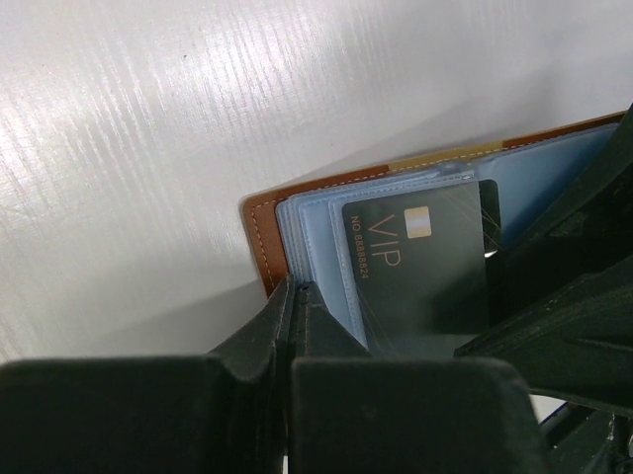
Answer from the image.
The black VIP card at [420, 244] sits 0.05 m from the gripper's fingertips.
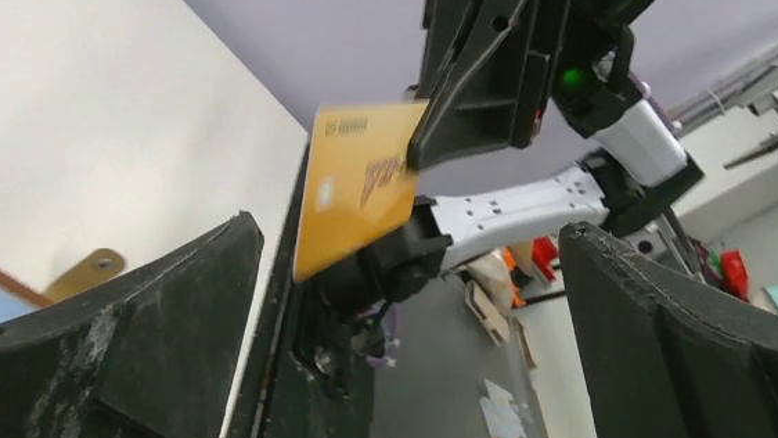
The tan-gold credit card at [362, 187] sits 0.07 m from the gripper's fingertips.
